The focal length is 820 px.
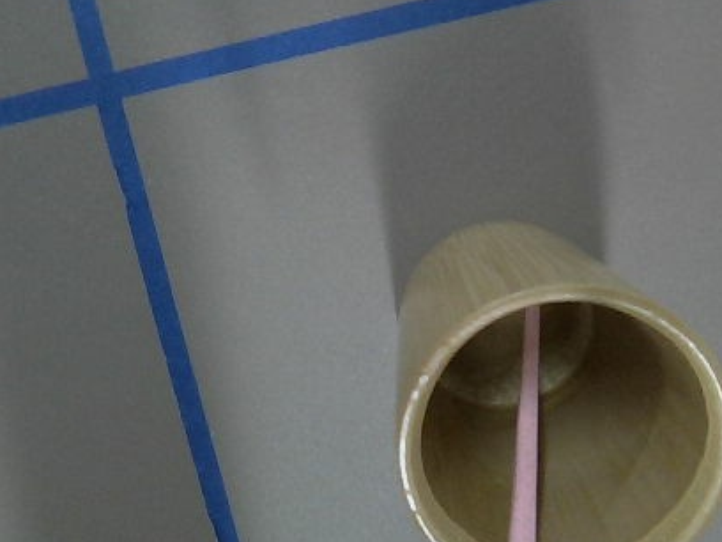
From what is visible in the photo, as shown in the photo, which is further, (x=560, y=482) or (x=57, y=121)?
(x=57, y=121)

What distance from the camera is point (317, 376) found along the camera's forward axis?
0.332m

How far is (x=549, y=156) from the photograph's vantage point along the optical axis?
31.1 cm

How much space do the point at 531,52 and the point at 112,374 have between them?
20.8 cm

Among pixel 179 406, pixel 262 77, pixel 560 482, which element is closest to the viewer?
pixel 560 482

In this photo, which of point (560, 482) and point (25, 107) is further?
point (25, 107)

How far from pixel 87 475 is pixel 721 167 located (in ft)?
0.929

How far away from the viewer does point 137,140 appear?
1.040ft

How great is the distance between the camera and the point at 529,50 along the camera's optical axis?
304 millimetres

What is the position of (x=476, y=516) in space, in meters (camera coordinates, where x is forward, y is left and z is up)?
(0.222, -0.032, -0.067)

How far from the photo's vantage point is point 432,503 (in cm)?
20.4

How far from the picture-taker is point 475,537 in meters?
0.210

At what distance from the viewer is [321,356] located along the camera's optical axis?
33.0cm

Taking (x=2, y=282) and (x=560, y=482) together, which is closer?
(x=560, y=482)

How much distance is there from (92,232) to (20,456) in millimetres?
102

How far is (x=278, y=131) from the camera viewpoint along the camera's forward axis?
31.4 cm

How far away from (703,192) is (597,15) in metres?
0.078

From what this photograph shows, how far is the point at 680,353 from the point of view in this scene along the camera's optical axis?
19.7cm

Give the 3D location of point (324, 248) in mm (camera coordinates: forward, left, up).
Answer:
(322, 14, 9)

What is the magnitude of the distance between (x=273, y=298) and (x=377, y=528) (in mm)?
108

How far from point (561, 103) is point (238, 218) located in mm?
131

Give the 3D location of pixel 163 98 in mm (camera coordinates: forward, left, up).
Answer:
(313, 75, 66)

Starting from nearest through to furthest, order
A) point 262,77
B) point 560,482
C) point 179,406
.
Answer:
point 560,482, point 262,77, point 179,406
